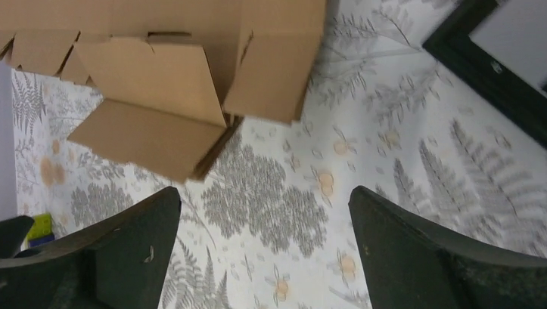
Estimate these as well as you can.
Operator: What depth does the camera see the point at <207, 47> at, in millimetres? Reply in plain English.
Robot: Roughly 251 millimetres from the viewpoint.
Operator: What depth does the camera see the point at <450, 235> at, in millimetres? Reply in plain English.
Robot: Roughly 89 millimetres from the viewpoint.
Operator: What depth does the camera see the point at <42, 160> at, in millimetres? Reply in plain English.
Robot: Roughly 477 millimetres from the viewpoint.
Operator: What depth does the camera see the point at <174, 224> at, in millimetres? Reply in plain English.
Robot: Roughly 138 millimetres from the viewpoint.
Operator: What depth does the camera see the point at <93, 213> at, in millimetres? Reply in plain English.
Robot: Roughly 408 millimetres from the viewpoint.
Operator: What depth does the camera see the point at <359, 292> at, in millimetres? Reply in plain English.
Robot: Roughly 220 millimetres from the viewpoint.
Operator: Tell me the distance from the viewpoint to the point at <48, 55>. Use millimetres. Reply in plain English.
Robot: Approximately 378 millimetres.
